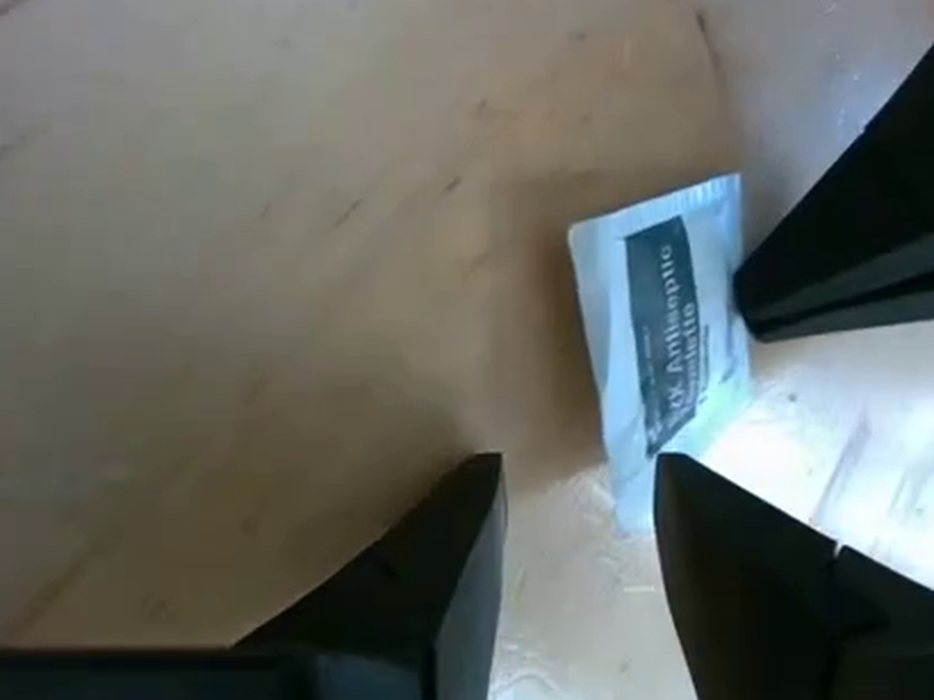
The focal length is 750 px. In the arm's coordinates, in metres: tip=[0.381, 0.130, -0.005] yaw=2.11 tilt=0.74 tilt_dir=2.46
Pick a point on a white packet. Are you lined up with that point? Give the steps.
White packet: pixel (654, 254)
Where the gripper would land if lowered straight down: (558, 484)
Gap right in the picture ≈ 0.017 m
Gap up in the picture ≈ 0.036 m
Picture right, in the arm's axes = (cos(yaw), sin(yaw)) = (cos(2.11), sin(2.11)) = (-0.513, 0.858)
Picture up, in the arm's axes = (-sin(yaw), cos(yaw)) = (-0.858, -0.513)
Move = gap right × picture right + gap up × picture up = 0.017 × (-0.513, 0.858) + 0.036 × (-0.858, -0.513) = (-0.040, -0.004) m
Goal = tip + move = (0.381, 0.130) + (-0.040, -0.004) = (0.341, 0.126) m
Distance to move = √((-0.040)² + (-0.004)²) = 0.040 m
Lined up (within 0.02 m)? 0.040 ≥ 0.02, so no
